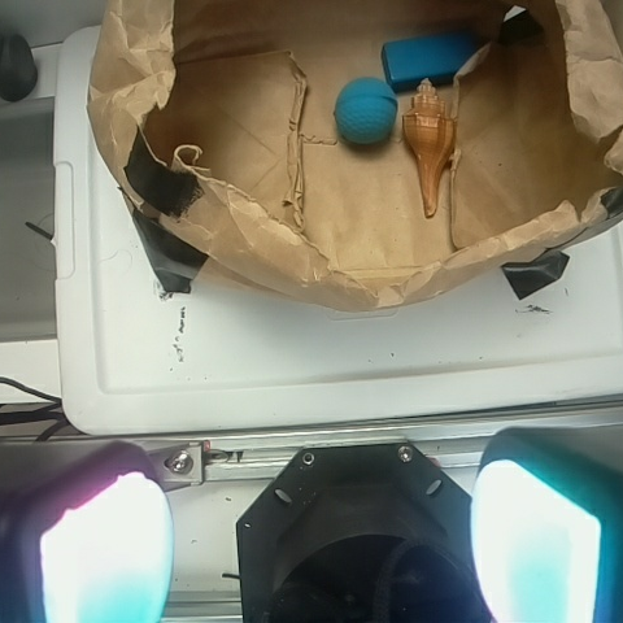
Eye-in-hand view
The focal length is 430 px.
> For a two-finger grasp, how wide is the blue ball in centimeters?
3.9
